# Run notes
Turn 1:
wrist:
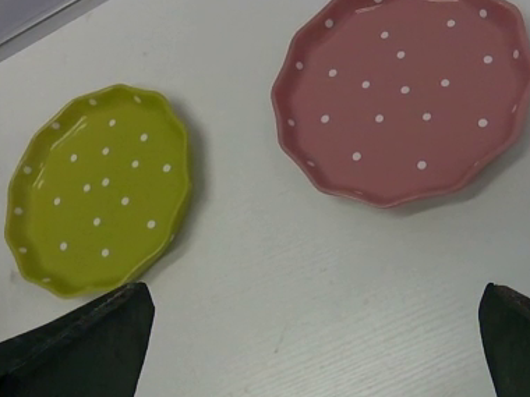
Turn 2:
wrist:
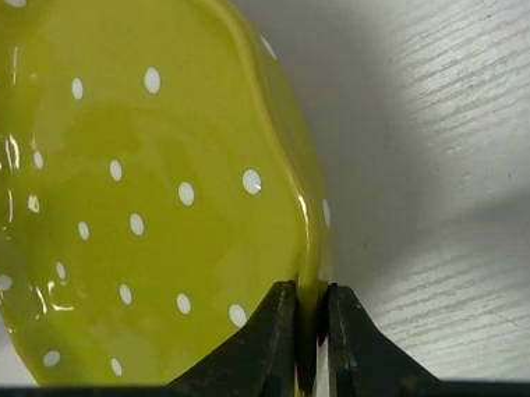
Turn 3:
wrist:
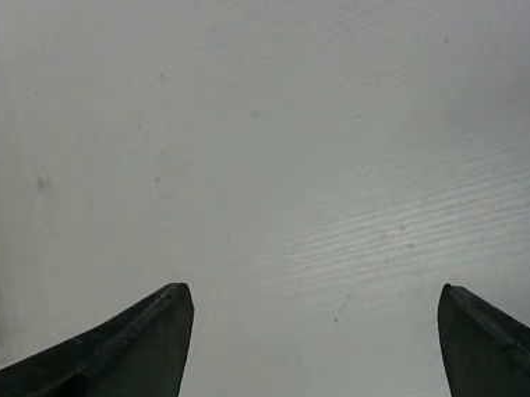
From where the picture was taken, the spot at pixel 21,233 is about 18.4 inches away.
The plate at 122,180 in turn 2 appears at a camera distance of 7.6 inches.
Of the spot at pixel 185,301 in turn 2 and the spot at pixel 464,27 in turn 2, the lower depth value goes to the spot at pixel 464,27 in turn 2.
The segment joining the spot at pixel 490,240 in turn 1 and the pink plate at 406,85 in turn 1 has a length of 5.3 inches.
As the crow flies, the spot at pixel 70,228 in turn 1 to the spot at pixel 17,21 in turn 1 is 11.1 inches.
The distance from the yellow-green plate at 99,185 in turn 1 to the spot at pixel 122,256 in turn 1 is 3.0 inches.
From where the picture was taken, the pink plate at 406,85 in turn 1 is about 16.2 inches away.
